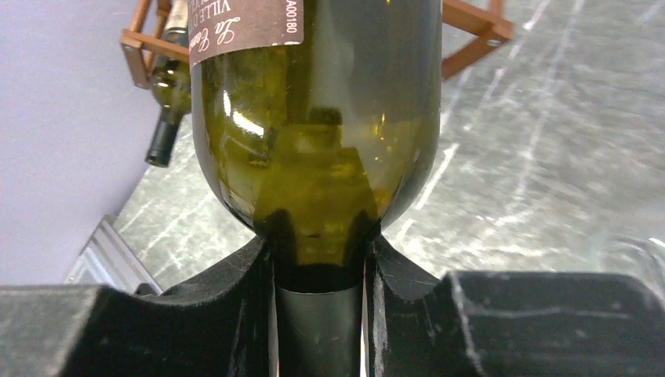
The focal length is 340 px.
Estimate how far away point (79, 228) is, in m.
0.66
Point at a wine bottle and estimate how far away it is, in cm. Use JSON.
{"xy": [317, 70], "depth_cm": 8.7}
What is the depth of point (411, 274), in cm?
8.6
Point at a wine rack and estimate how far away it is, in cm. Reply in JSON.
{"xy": [483, 23], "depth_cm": 28.1}
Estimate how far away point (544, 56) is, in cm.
42.0
